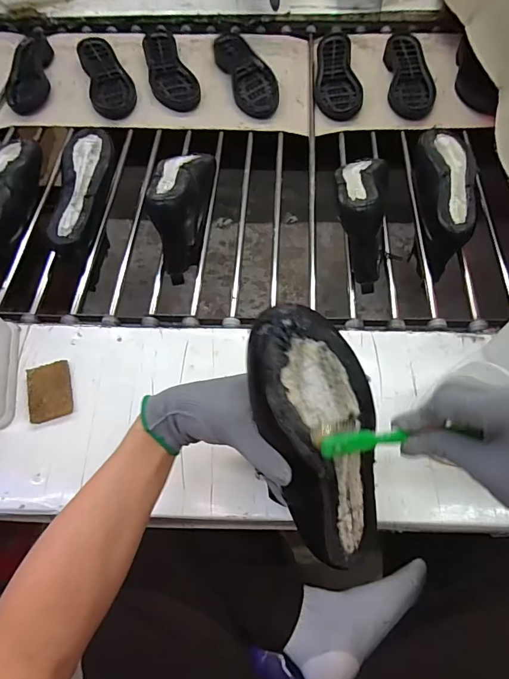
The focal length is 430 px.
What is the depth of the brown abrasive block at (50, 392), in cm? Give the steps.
Edge pixels: (49, 363), (49, 421)
Real size ≈ 7.0 cm
Size in the image = 421 - 363 = 58 px
Depth = focal length × real size / size in the image = 430 × 7.0 / 58 = 51.9 cm
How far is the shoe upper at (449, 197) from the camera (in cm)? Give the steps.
Edge pixels: (430, 129), (436, 283)
Real size ≈ 24.3 cm
Size in the image = √((436 - 430)² + (283 - 129)²) = 154 px
Depth = focal length × real size / size in the image = 430 × 24.3 / 154 = 67.9 cm
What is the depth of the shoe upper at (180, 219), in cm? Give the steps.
Edge pixels: (198, 154), (173, 285)
Real size ≈ 20.8 cm
Size in the image = √((198 - 173)² + (285 - 154)²) = 133 px
Depth = focal length × real size / size in the image = 430 × 20.8 / 133 = 67.2 cm
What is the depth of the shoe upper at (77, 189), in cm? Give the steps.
Edge pixels: (92, 129), (68, 248)
Real size ≈ 19.8 cm
Size in the image = √((92 - 68)² + (248 - 129)²) = 121 px
Depth = focal length × real size / size in the image = 430 × 19.8 / 121 = 70.4 cm
